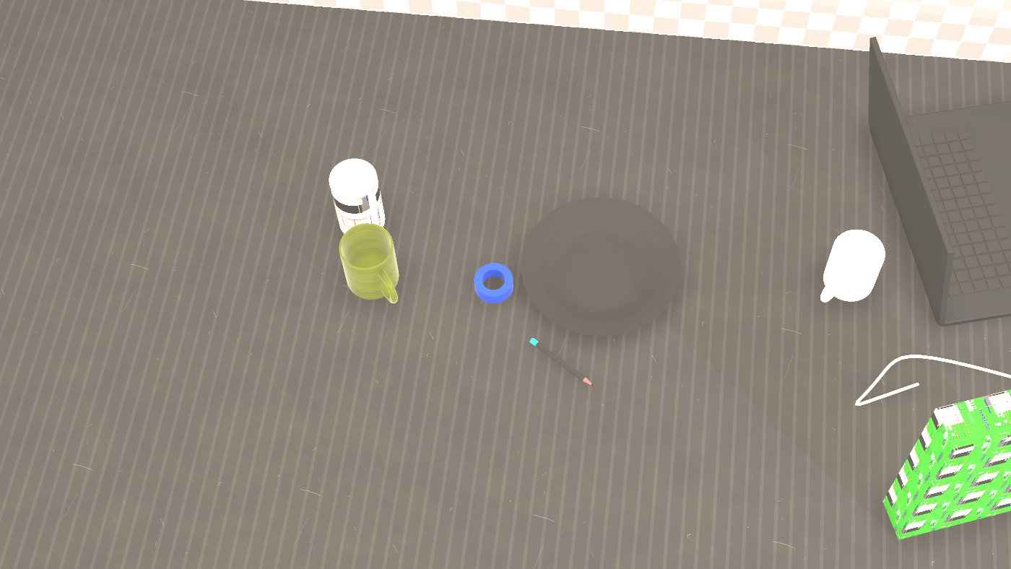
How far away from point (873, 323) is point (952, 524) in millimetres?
299

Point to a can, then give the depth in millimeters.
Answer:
(356,194), 1953 millimeters

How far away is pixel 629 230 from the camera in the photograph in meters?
2.046

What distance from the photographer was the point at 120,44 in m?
2.245

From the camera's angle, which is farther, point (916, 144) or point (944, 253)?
point (916, 144)

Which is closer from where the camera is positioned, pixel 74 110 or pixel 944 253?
pixel 944 253

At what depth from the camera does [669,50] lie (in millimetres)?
2210

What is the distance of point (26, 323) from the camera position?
79.10 inches

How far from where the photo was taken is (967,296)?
6.482 feet

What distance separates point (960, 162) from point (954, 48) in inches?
17.18

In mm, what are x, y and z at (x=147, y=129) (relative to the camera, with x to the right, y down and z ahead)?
(-538, -233, 2164)

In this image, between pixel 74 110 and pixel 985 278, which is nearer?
pixel 985 278

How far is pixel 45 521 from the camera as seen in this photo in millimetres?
1866

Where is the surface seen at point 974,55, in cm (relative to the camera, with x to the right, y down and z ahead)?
(79.9, -38.9, 245.2)

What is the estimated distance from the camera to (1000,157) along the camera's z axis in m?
2.084

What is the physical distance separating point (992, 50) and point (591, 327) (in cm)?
96.3

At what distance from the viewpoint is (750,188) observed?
2.085m

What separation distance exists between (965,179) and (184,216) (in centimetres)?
112.8
